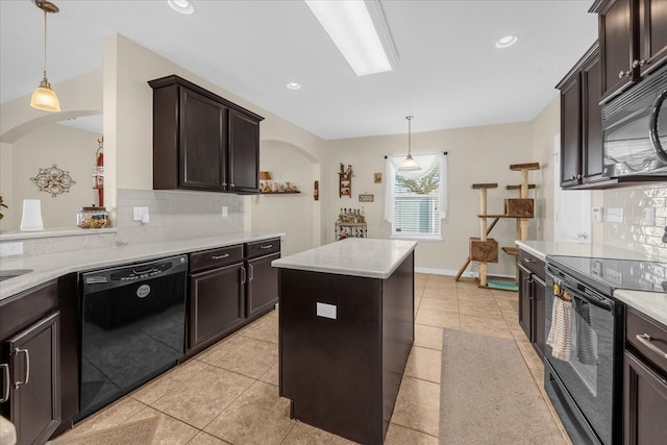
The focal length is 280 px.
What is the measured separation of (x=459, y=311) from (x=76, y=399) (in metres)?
3.50

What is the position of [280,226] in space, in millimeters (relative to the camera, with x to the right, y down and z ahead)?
(-1173, 93, 6227)

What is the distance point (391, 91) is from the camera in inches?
138

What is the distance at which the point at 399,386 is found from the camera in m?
1.97

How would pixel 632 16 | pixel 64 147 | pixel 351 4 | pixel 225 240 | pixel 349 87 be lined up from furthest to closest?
1. pixel 64 147
2. pixel 349 87
3. pixel 225 240
4. pixel 351 4
5. pixel 632 16

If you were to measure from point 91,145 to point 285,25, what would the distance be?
547cm

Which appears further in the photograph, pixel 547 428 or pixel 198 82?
pixel 198 82

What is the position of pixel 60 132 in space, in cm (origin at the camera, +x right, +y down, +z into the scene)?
(-497, -163, 509)

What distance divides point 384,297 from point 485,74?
2.93 meters

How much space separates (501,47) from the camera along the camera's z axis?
8.36ft

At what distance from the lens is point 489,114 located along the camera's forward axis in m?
4.30

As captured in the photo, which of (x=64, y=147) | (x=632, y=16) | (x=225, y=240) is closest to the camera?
(x=632, y=16)

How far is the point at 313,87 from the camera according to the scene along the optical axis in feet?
11.1

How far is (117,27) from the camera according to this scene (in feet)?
7.41

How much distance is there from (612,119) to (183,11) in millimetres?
2928

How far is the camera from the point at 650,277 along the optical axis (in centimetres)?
132

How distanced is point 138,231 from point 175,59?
1718 millimetres

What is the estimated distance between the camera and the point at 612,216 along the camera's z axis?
2.39 metres

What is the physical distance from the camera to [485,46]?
2.53 metres

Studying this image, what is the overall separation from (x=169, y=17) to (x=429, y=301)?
157 inches

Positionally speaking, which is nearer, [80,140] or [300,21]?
[300,21]

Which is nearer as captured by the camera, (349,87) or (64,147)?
(349,87)

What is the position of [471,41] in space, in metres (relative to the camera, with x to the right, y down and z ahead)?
(1.21, -1.60, 2.46)
